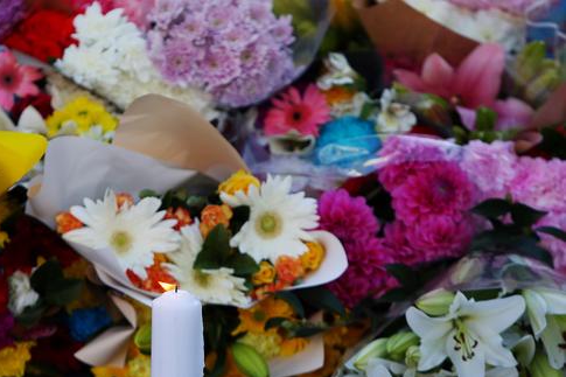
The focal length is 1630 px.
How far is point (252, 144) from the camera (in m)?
1.881
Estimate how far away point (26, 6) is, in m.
1.924
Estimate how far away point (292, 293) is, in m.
1.704
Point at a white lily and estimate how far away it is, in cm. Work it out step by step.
Position in the image: (467, 337)
Opposite edges: (421, 353), (523, 312)
Apparent size = sqrt((523 - 421)^2 + (353 - 312)^2) = 110 px
True size: about 10.3 cm
Depth = focal length * true size / apparent size = 1630 * 10.3 / 110 = 152.6 cm
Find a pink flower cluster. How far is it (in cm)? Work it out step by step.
Position in the image: (356, 246)
Opposite edges: (340, 189), (370, 295)
Apparent size = sqrt((370 - 340)^2 + (295 - 189)^2) = 110 px
True size: about 11.8 cm
Depth = focal length * true size / apparent size = 1630 * 11.8 / 110 = 174.9 cm
